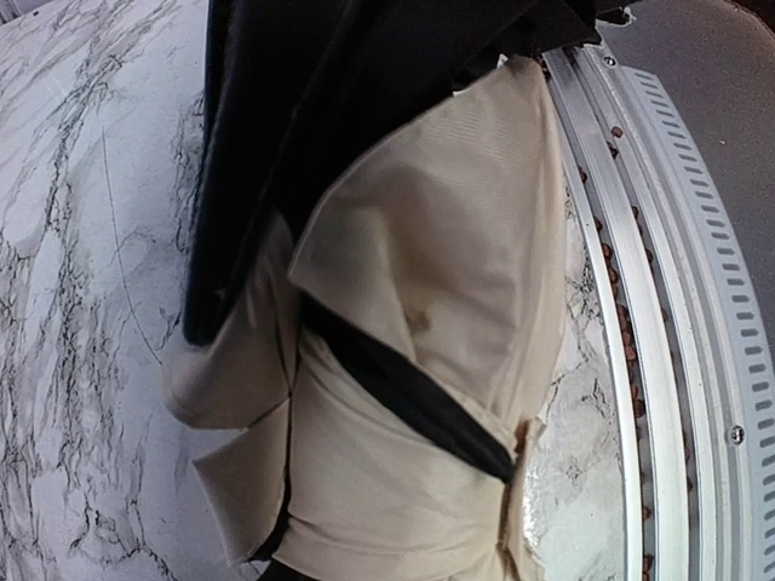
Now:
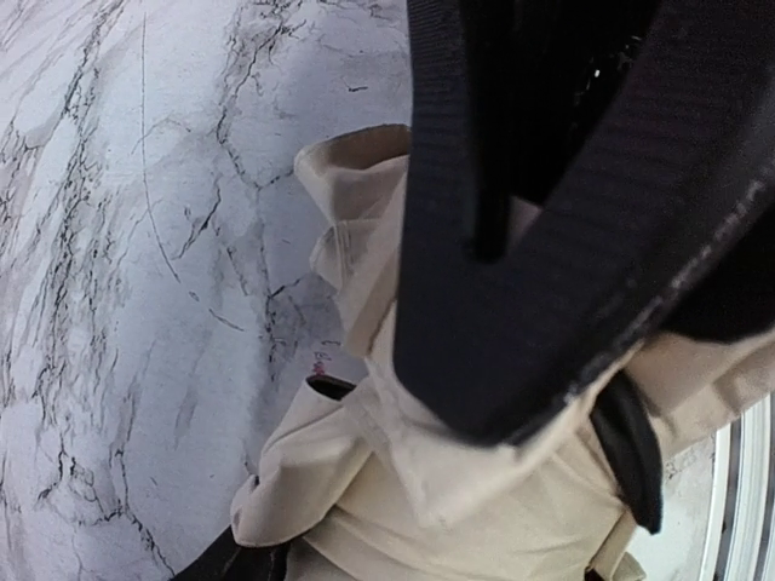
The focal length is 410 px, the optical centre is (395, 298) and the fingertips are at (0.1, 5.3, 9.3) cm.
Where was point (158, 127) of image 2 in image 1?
[128, 239]
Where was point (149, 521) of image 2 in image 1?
[162, 551]
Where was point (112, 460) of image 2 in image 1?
[128, 508]
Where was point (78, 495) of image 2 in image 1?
[103, 540]
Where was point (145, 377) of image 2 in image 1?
[147, 442]
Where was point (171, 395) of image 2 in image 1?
[168, 454]
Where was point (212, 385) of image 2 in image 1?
[198, 443]
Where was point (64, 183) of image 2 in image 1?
[58, 290]
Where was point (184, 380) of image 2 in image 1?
[177, 442]
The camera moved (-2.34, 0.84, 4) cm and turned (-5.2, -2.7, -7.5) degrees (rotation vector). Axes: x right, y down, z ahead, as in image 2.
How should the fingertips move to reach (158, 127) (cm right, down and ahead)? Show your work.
Match in image 1: (128, 239)
Lens distortion: too large to triangulate
Depth by eye ≈ 14.5 cm
Right of the camera ≈ -10.2 cm
Down from the camera ≈ -7.3 cm
Offset = (right, down, depth) - fingertips = (-10.2, -7.3, 14.5) - (0.1, 5.3, 9.3) = (-10.3, -12.6, 5.2) cm
Would the fingertips close on that exact spot? no
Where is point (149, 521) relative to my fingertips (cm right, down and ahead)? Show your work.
Match in image 1: (162, 551)
Lens distortion: too large to triangulate
Depth by eye ≈ 10.3 cm
Right of the camera ≈ -8.0 cm
Down from the camera ≈ 7.2 cm
Offset = (right, down, depth) - fingertips = (-8.0, 7.2, 10.3) - (0.1, 5.3, 9.3) = (-8.1, 1.9, 1.0) cm
Would the fingertips close on that exact spot? no
